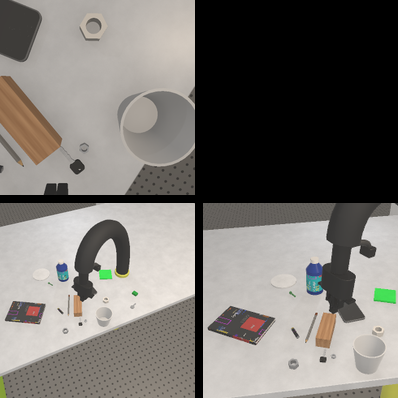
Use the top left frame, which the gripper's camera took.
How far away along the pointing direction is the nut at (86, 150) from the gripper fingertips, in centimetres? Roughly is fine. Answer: 14 centimetres
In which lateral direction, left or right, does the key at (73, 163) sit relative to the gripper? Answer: right
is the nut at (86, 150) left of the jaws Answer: no
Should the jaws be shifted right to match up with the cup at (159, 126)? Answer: yes
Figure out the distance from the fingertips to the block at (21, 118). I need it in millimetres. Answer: 126 millimetres
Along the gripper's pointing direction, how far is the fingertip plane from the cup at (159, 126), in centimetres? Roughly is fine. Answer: 12 centimetres
